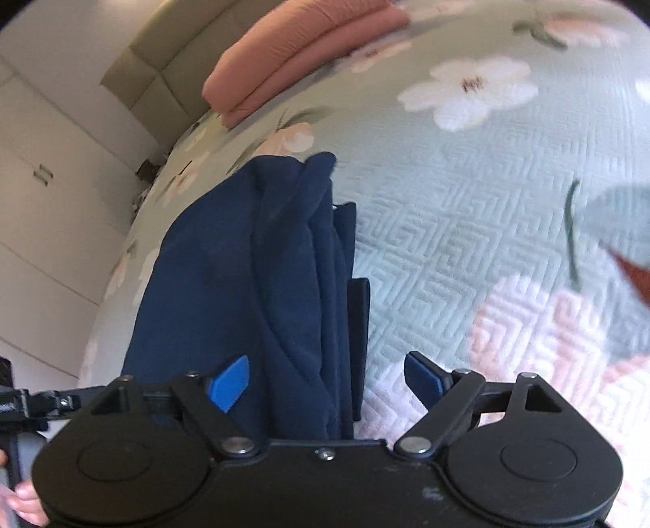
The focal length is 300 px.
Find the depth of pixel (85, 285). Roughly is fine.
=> The camera is 121 centimeters from pixel (85, 285).
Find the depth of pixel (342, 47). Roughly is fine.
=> The camera is 58 centimeters from pixel (342, 47).
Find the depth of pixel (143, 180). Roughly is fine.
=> The camera is 159 centimeters from pixel (143, 180).
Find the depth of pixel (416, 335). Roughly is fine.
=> The camera is 19 centimeters from pixel (416, 335).
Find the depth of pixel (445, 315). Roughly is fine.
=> The camera is 19 centimeters from pixel (445, 315).
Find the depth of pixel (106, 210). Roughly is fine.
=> The camera is 141 centimeters from pixel (106, 210).
